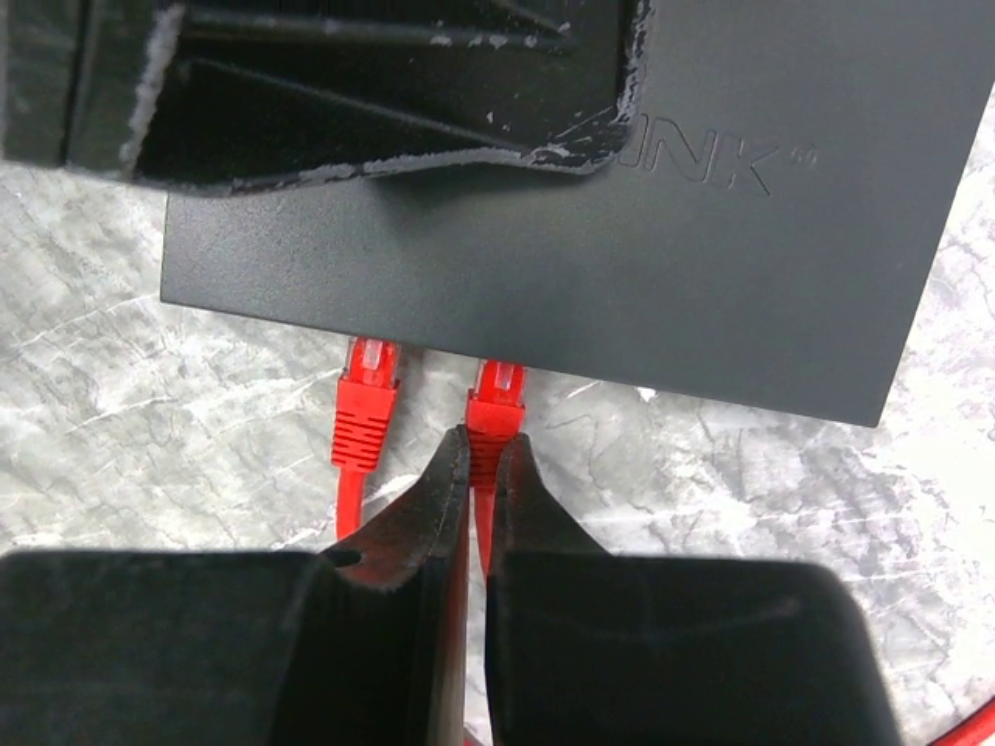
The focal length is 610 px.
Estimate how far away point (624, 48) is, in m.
0.078
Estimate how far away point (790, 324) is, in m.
0.131
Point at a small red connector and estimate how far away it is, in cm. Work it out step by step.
Pixel: (367, 384)
Endpoints: (333, 437), (384, 441)
Apparent size = sqrt((384 - 333)^2 + (441 - 437)^2) = 51 px
Actual size: about 1.2 cm
Depth = focal length * actual size / apparent size = 610 * 1.2 / 51 = 14.4 cm
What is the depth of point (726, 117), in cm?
12.0
